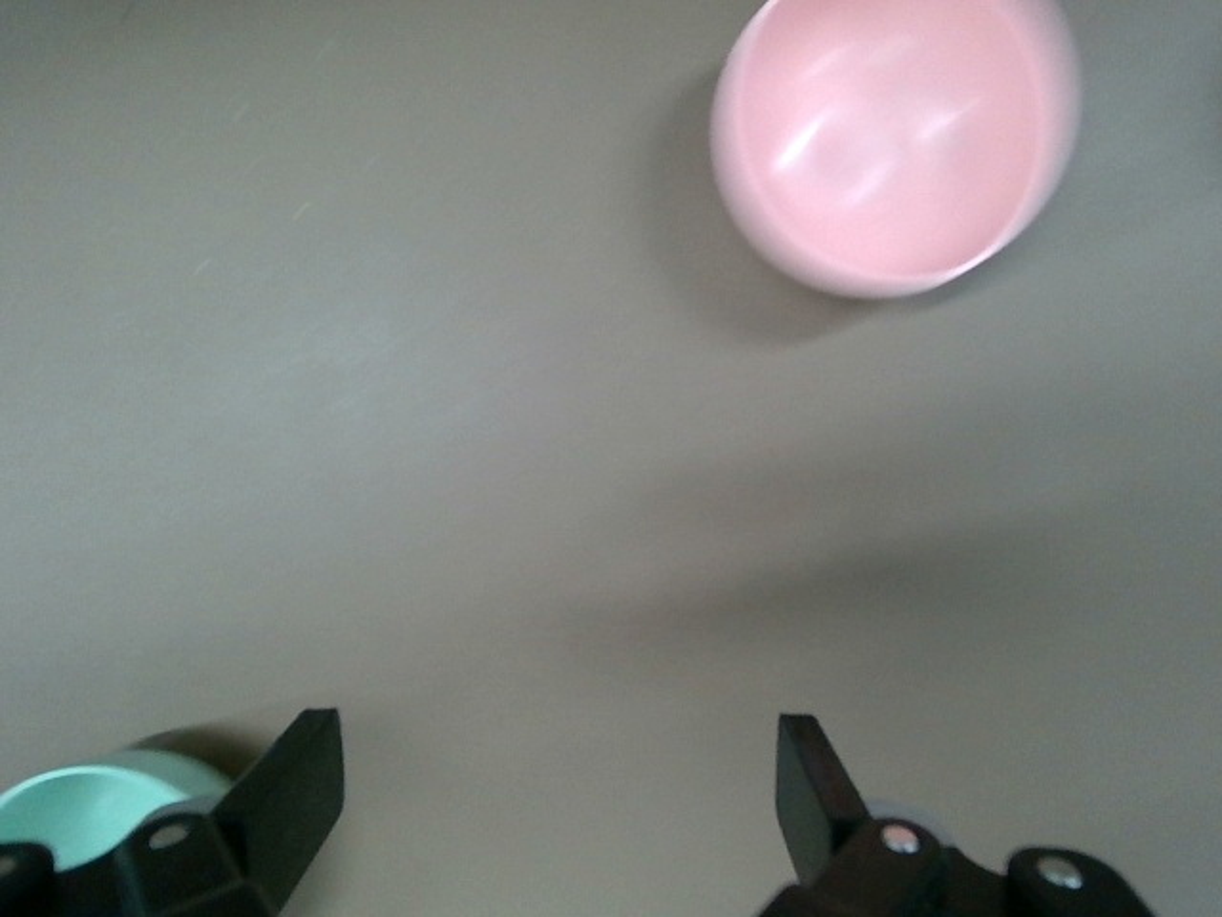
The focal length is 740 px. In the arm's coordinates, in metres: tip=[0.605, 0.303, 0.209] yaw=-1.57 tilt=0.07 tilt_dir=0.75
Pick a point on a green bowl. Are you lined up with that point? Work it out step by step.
Green bowl: at (79, 810)
Where the gripper would land: (610, 553)
Gap right in the picture ≈ -0.267 m
Gap up in the picture ≈ -0.126 m
Picture right, in the arm's axes = (cos(yaw), sin(yaw)) = (cos(-1.57), sin(-1.57)) = (0.001, -1.000)
Picture up, in the arm's axes = (-sin(yaw), cos(yaw)) = (1.000, 0.001)
Move = gap right · picture right + gap up · picture up = -0.267 · (0.001, -1.000) + (-0.126) · (1.000, 0.001) = (-0.126, 0.267) m
Target = tip + move = (0.605, 0.303) + (-0.126, 0.267) = (0.479, 0.570) m
Distance to move = √((-0.126)² + 0.267²) = 0.295 m
Lined up (within 0.02 m)? 0.295 ≥ 0.02, so no
